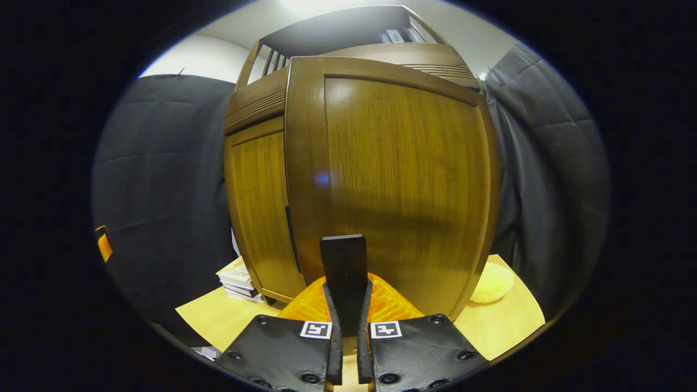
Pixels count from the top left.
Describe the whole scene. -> A brown wooden cabinet with a large door panel fills the middle of a round fisheye view, with black gripper parts carrying two black-and-white square markers in front of it. Dark cloth hangs to the left and right, and the cabinet stands on a light wood surface. A small stack of what look like books or papers is at the lower left, and a rounded yellow object is at the lower right.
Taking depth into account, what's the distance between the spot at pixel (387, 318) and the door panel at (392, 179)? Use a full sentence. -> The spot at pixel (387, 318) and the door panel at (392, 179) sit about 11.9 centimeters from each other.
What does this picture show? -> A fisheye view from a gripper facing a wooden cabinet that stands on a light wood surface, with dark cloth hanging on both sides.
I want to know how far the door panel at (392, 179) is from the camera. Use a full sentence. -> From the viewpoint of this photo, the door panel at (392, 179) is 14.6 centimeters away.
In this image, which is closer: the spot at pixel (423, 261) or the spot at pixel (367, 92)? Use a full sentence. -> Measured from the camera, the closer of the spot at pixel (423, 261) and the spot at pixel (367, 92) is the spot at pixel (367, 92).
Is the spot at pixel (387, 318) nearer to the camera than the spot at pixel (379, 93), or the other way round? Use a full sentence. -> Comparing how far the spot at pixel (379, 93) and the spot at pixel (387, 318) are from the camera, the nearer is the spot at pixel (387, 318).
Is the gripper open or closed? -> It looks closed.
